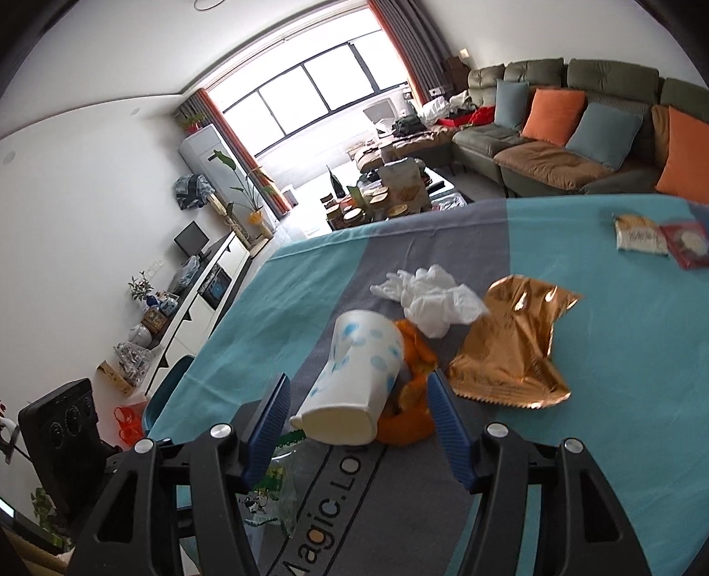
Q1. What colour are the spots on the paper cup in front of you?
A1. Light blue

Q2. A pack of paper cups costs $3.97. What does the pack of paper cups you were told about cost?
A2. $3.97

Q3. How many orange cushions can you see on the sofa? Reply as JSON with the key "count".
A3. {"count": 2}

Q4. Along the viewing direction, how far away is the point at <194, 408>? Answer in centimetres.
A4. approx. 25.4 centimeters

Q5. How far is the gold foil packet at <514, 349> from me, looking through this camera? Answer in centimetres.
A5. approx. 13.9 centimeters

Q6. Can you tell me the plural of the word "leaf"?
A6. Leaves

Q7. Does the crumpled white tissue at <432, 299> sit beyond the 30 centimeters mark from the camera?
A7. no

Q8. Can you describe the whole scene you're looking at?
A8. I'm in a living room, looking over a striped cloth with a paper cup, a crumpled tissue, orange peel and some wrappers on it. Behind it are a sofa with cushions, a cluttered low table and a bright window. My gripper's fingers are in the foreground.

